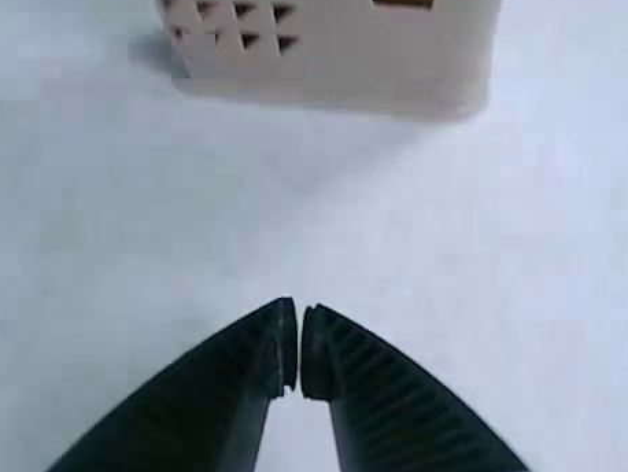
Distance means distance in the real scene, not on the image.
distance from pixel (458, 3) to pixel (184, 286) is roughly 142 millimeters
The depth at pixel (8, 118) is 293 millimeters.
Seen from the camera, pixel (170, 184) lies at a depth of 261 millimeters.
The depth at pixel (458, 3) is 214 millimeters.
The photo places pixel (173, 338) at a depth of 221 millimeters.
